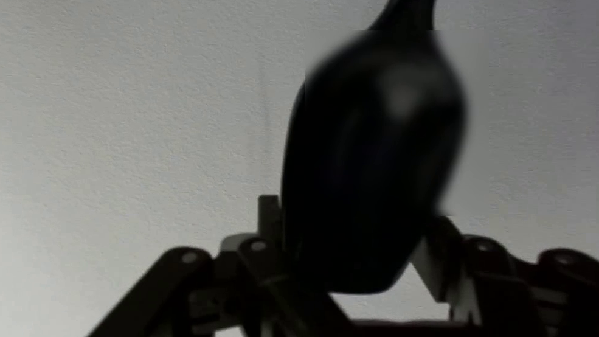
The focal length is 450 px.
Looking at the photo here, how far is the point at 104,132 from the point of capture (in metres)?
0.502

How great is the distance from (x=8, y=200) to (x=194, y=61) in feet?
0.905

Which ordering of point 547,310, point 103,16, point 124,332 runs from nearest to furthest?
point 124,332, point 547,310, point 103,16

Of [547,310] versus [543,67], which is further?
[543,67]

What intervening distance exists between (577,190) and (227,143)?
0.399 meters

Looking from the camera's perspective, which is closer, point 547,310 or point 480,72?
point 547,310

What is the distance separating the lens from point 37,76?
493mm

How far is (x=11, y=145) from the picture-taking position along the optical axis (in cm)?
49.7

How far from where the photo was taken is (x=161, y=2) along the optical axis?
490mm

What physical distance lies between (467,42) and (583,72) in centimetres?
13.1

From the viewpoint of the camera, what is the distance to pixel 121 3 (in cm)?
48.8

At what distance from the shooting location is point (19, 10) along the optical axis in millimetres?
483

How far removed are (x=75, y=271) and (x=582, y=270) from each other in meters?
0.540

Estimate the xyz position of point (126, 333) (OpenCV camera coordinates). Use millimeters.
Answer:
(-35, 33, 87)

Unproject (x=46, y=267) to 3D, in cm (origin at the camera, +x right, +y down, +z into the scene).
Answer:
(-30.6, 12.1, 51.9)

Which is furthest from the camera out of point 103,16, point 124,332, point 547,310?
point 103,16

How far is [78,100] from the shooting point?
1.632 ft

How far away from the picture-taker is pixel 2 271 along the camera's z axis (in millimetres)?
516

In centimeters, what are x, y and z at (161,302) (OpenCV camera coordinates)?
(-3.1, 3.0, 9.7)

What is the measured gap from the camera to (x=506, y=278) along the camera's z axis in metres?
0.107

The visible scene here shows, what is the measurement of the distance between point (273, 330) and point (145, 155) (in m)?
0.445

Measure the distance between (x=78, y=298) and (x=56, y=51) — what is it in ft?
0.971
